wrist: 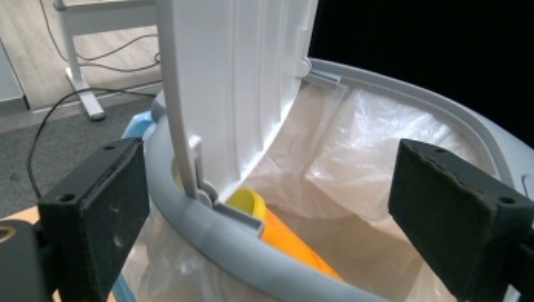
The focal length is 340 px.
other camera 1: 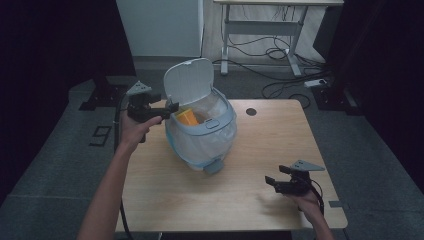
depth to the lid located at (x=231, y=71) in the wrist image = 14 cm
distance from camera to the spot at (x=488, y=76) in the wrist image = 102 cm
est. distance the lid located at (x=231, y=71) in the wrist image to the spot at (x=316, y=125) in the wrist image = 14 cm
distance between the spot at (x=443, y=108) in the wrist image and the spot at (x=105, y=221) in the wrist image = 23 cm
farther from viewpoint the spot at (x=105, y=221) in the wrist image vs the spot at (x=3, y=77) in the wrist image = the spot at (x=3, y=77) in the wrist image
